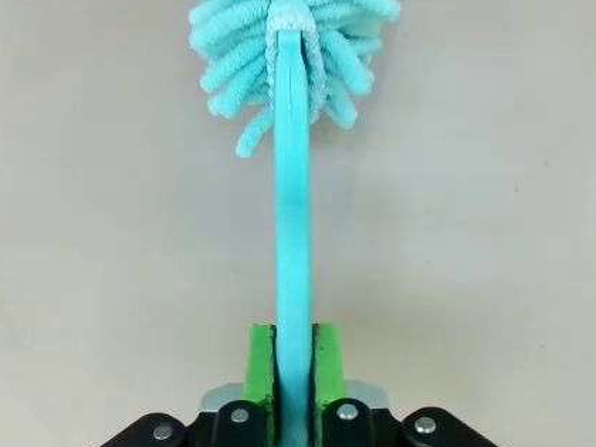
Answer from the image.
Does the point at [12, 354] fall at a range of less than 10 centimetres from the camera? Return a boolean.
False
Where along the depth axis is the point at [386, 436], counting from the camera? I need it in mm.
Roughly 105 millimetres.
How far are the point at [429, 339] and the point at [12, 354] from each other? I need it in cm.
Estimated: 29.0 centimetres.
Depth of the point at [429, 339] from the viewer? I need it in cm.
Depth: 30.5 centimetres.
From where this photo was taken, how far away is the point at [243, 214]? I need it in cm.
About 30.8 centimetres.
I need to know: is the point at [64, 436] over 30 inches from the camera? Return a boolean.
False
